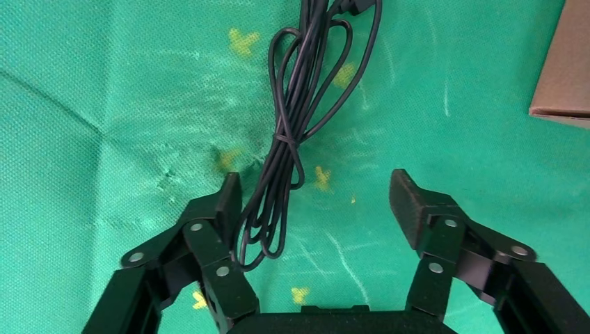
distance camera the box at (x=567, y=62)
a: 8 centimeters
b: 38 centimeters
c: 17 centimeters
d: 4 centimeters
c
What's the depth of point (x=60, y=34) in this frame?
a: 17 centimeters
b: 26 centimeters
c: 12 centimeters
c
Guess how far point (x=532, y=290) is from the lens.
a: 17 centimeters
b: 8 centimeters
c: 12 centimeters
b
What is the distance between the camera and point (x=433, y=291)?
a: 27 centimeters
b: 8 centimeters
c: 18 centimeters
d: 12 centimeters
b
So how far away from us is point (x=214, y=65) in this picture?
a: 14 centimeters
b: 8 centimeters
a
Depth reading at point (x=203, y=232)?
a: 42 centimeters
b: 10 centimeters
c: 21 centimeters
b
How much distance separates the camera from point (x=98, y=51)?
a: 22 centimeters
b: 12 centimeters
b
